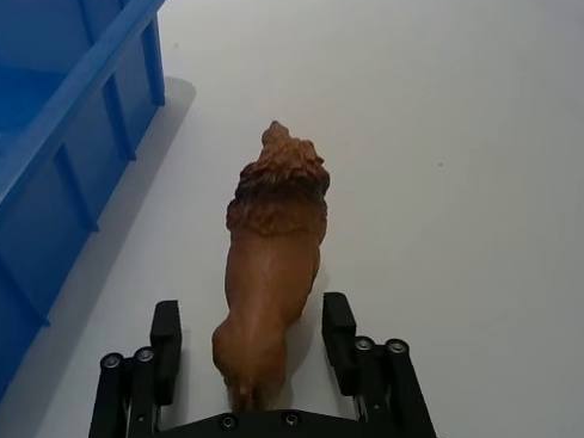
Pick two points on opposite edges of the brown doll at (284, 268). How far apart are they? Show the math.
True size ~ 3.0 cm
Opposite edges: (226, 262), (318, 273)
Size in pixels = sqrt((318 - 226)**2 + (273 - 262)**2) = 93 px
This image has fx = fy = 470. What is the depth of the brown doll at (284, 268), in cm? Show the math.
Depth = focal length * true size / size in pixels = 470 * 3.0 / 93 = 15.2 cm
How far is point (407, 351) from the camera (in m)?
0.146
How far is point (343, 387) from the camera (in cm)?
14.6
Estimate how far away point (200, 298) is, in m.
0.190
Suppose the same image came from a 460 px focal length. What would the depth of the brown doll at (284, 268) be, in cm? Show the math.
Depth = focal length * true size / size in pixels = 460 * 3.0 / 93 = 14.8 cm
